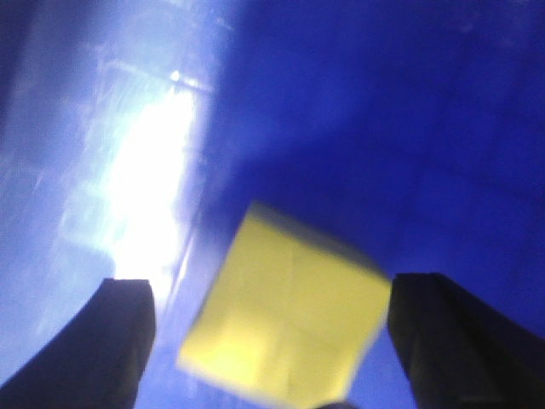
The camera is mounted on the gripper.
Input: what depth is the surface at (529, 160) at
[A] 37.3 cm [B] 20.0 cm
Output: [B] 20.0 cm
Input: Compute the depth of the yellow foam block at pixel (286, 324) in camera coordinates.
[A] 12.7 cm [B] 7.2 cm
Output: [A] 12.7 cm
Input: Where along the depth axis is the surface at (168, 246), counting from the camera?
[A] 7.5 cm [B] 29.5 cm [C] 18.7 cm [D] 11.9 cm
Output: [C] 18.7 cm
